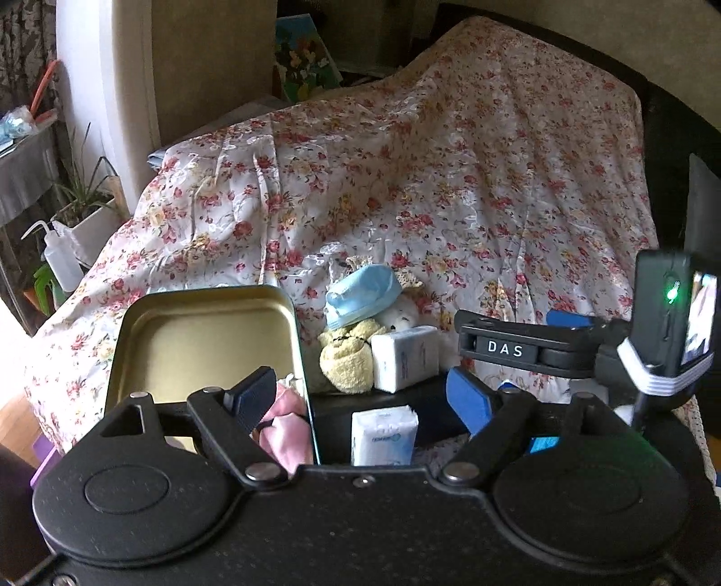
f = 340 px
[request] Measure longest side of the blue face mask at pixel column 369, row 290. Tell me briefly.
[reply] Roughly 77 mm.
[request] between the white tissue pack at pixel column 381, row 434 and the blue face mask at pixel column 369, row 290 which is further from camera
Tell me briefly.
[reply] The blue face mask, by depth.
